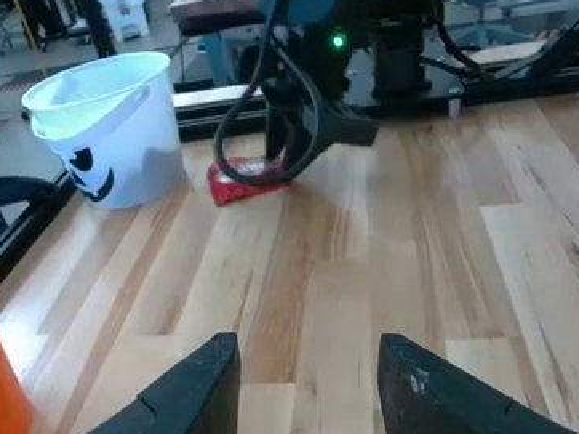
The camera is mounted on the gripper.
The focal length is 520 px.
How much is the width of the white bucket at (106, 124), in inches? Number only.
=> 4.8
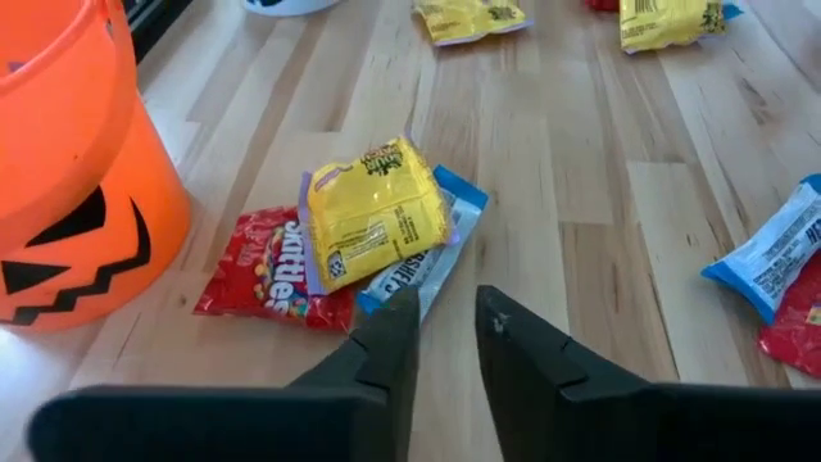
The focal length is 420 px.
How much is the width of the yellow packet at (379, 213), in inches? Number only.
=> 2.8
